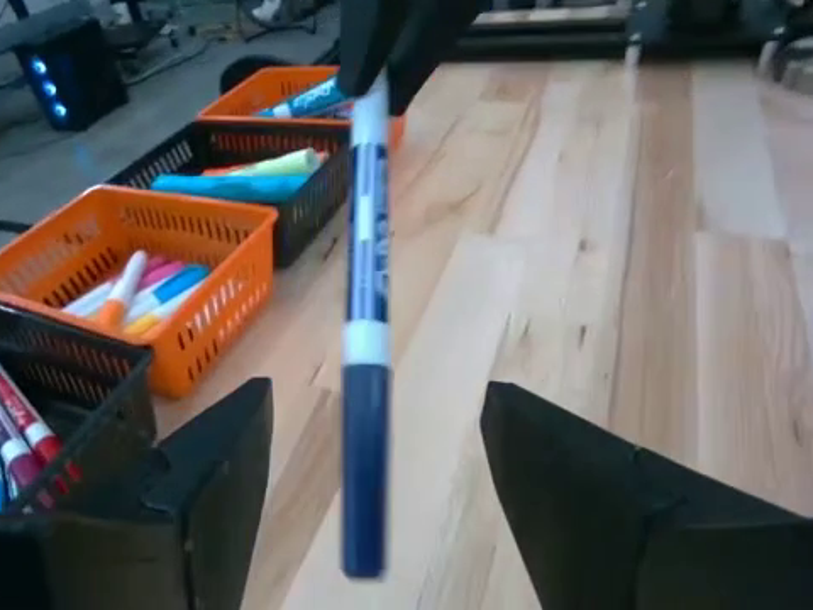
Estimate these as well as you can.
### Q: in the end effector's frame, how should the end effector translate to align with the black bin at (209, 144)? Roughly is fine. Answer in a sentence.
Shift 4 inches left and 1 inch up.

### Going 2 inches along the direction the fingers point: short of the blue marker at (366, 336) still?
Nope

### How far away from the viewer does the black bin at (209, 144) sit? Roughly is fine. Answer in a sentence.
The camera is 17 inches from the black bin at (209, 144).

